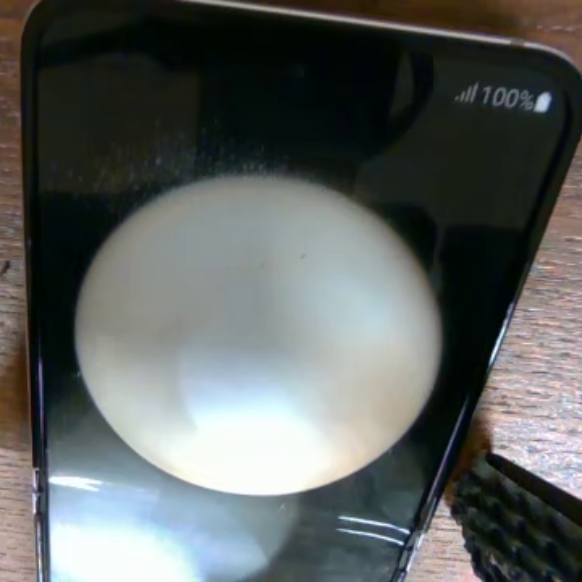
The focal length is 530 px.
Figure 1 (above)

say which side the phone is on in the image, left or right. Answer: left
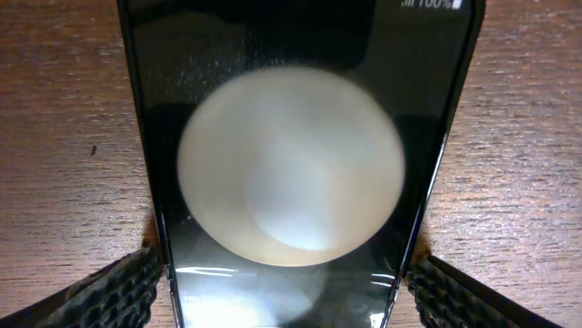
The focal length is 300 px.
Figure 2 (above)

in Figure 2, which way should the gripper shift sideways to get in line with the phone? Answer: right
